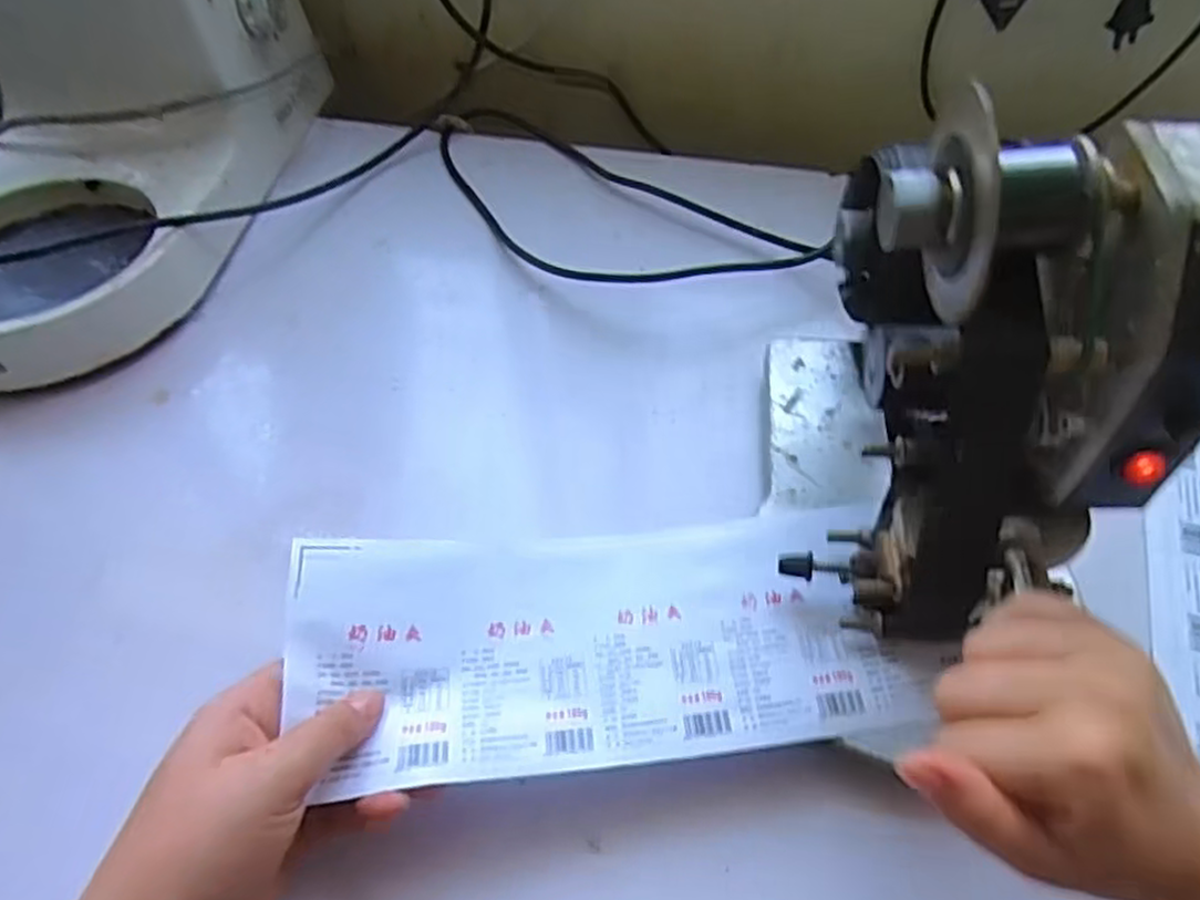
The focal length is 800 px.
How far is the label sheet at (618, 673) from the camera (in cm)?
35.9
